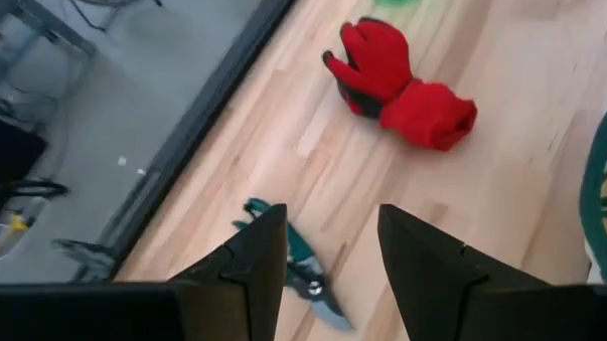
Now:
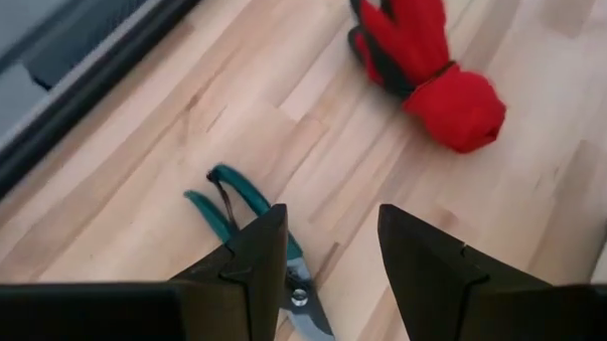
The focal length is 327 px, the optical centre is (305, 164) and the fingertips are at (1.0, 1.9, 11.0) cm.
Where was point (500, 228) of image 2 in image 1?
[496, 210]
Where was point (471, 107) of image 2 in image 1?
[431, 109]
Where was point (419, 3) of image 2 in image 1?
[376, 44]
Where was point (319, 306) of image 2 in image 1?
[333, 295]
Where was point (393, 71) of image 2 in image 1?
[365, 100]
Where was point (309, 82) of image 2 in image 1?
[313, 127]
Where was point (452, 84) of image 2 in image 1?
[411, 96]
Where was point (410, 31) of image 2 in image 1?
[369, 66]
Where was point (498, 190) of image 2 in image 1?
[487, 176]
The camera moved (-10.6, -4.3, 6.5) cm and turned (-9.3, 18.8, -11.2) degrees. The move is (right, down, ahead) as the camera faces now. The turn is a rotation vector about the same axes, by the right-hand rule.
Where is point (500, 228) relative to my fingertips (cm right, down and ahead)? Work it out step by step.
Match in image 1: (496, 210)
Lens distortion: small
Without the rotation = (496, 210) rotated by (9.3, -18.8, 11.2) degrees = (364, 176)
Parallax in x = 364 - 500 = -136 px
Pixels from centre = 364 - 305 = 59 px
Depth = (focal length * move right - pixels from centre * move ahead) / parallax = (327 * (-10.6) - 59 * 6.5) / (-136) = (-3466.2 - 383.5) / (-136) = -3849.7 / (-136) = 28.3 cm
Right of the camera ~ 17.1 cm
Down from the camera ~ 5.6 cm
From the fingertips = (right, down, depth) - fingertips = (17.1, 5.6, 28.3) - (1.0, 1.9, 11.0) = (16.1, 3.7, 17.3) cm
Is that point where the fingertips would close? no
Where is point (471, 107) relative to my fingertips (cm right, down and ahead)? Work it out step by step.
Match in image 1: (431, 109)
Lens distortion: small
Without the rotation = (431, 109) rotated by (9.3, -18.8, 11.2) degrees = (334, 73)
Parallax in x = 334 - 471 = -137 px
Pixels from centre = 334 - 305 = 29 px
Depth = (focal length * move right - pixels from centre * move ahead) / parallax = (327 * (-10.6) - 29 * 6.5) / (-137) = (-3466.2 - 188.5) / (-137) = -3654.7 / (-137) = 26.7 cm
Right of the camera ~ 13.7 cm
Down from the camera ~ -4.8 cm
From the fingertips = (right, down, depth) - fingertips = (13.7, -4.8, 26.7) - (1.0, 1.9, 11.0) = (12.7, -6.7, 15.7) cm
Is that point where the fingertips would close? no
